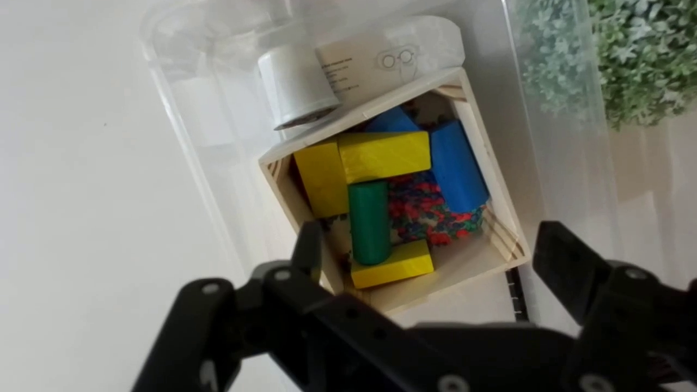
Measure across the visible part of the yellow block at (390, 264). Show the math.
Real size ≈ 6.0 cm
Edge pixels: (350, 275), (430, 255)
Size in the image = √((430 − 350)² + (275 − 255)²) = 82 px
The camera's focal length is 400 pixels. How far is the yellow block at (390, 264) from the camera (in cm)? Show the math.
Distance from the camera = focal length × real size / size in the image = 400 × 6.0 / 82 = 29.3 cm
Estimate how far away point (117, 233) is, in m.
0.320
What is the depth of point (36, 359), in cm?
34.9
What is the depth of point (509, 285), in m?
0.336
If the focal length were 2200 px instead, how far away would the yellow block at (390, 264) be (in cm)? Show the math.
Distance from the camera = focal length × real size / size in the image = 2200 × 6.0 / 82 = 161.0 cm
